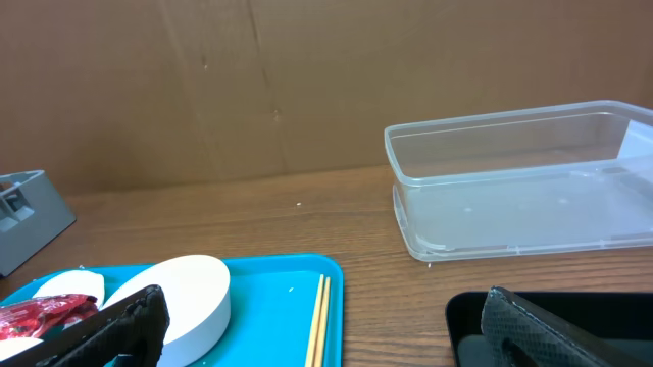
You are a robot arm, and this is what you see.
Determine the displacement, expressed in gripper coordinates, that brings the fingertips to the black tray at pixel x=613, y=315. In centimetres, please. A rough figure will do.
The hand-frame displacement from the fingertips to the black tray at pixel x=613, y=315 is 22 centimetres right, 12 centimetres down and 11 centimetres forward.

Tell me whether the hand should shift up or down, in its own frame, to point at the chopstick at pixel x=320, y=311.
For pointing at the chopstick at pixel x=320, y=311, the required vertical shift in gripper coordinates is down.

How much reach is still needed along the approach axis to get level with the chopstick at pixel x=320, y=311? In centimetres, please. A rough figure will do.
The remaining forward travel before the fingers are even with the chopstick at pixel x=320, y=311 is 17 centimetres.

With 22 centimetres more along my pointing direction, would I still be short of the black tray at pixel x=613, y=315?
no

